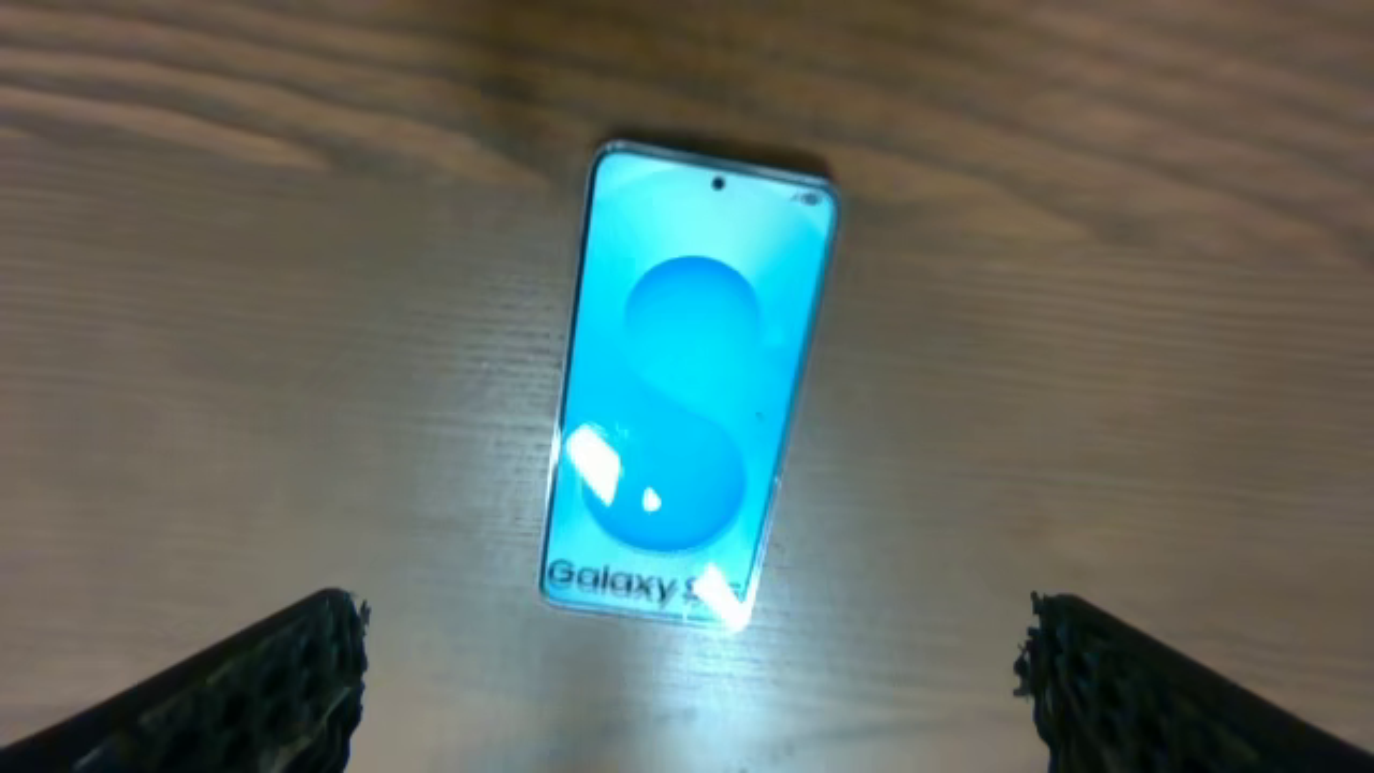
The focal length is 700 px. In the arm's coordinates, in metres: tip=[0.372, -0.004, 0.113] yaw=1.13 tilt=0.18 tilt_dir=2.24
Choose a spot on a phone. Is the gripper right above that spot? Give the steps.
Phone: pixel (709, 228)
Going straight down, the gripper lands at: (657, 390)
Gap right in the picture ~ 0.014 m
Gap up in the picture ~ 0.047 m
Picture right, in the arm's axes = (cos(yaw), sin(yaw)) = (cos(1.13), sin(1.13)) = (0.427, 0.904)
Picture up, in the arm's axes = (-sin(yaw), cos(yaw)) = (-0.904, 0.427)
Move = gap right * picture right + gap up * picture up = 0.014 * (0.427, 0.904) + 0.047 * (-0.904, 0.427) = (-0.037, 0.033) m
Target = tip + move = (0.372, -0.004) + (-0.037, 0.033) = (0.335, 0.029) m
Distance to move = sqrt((-0.037)**2 + 0.033**2) = 0.050 m
Lined up (within 0.02 m)? 0.050 >= 0.02, so no
